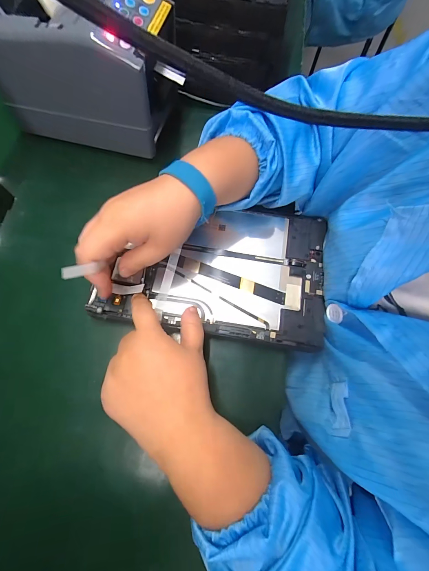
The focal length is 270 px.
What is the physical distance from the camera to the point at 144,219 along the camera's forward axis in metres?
0.21

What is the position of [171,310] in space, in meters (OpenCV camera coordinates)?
(-0.044, 0.026, 0.277)

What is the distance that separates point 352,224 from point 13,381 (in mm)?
364

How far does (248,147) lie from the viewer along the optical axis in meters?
0.26

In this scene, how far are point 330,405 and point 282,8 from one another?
432mm

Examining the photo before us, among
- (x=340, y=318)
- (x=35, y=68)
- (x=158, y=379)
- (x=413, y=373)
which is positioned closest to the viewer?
(x=413, y=373)

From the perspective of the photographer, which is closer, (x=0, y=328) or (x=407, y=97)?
(x=407, y=97)

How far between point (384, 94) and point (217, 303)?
0.729 feet

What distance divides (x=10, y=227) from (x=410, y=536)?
1.487ft

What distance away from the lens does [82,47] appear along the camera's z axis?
9.82 inches

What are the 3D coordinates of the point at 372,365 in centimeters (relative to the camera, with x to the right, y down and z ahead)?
(12.1, 6.1, 21.0)

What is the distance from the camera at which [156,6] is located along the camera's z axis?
0.28 m

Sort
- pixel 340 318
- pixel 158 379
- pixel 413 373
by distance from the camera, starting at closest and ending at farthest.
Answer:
pixel 413 373 → pixel 158 379 → pixel 340 318

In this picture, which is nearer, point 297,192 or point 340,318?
point 340,318

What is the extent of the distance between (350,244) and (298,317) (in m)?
0.09

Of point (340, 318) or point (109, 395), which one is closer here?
point (109, 395)

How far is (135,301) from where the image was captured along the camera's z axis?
24.7 cm

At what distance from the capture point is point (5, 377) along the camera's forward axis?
283mm

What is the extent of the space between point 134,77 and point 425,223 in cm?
28.1

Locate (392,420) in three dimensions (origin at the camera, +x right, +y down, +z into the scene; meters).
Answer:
(0.118, 0.090, 0.181)

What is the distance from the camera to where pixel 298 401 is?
27.0 centimetres

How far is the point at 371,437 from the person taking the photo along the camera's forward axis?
194mm

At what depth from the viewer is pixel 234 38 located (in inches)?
13.45
